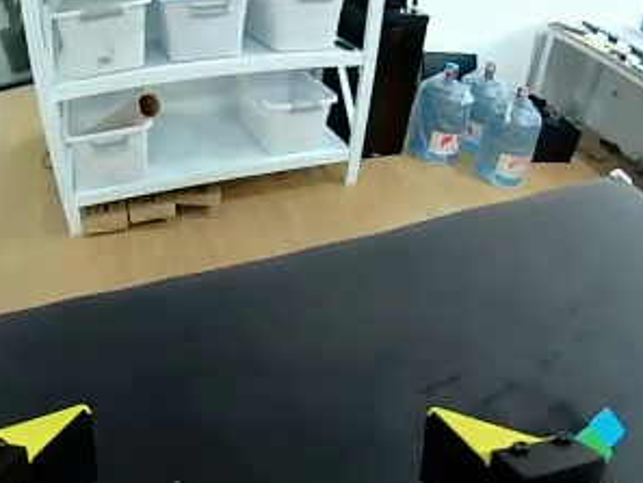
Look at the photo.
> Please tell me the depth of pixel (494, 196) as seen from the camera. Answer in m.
2.01 meters
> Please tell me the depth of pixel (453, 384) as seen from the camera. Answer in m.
0.36 meters
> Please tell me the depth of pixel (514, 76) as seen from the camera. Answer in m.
2.54 meters
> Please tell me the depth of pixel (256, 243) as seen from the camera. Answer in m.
1.57 meters
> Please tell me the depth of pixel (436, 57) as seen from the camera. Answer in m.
2.24 meters
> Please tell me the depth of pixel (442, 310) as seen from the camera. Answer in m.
0.42 meters
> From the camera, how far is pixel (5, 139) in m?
1.93 meters
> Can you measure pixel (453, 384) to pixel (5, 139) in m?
2.44 meters
